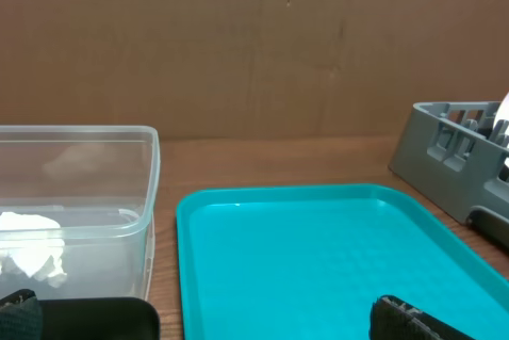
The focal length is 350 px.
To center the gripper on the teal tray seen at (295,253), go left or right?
right
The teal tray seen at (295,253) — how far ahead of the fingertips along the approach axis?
22.5cm
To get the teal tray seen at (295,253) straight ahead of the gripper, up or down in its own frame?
down
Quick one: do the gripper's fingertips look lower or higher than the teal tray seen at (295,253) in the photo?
lower
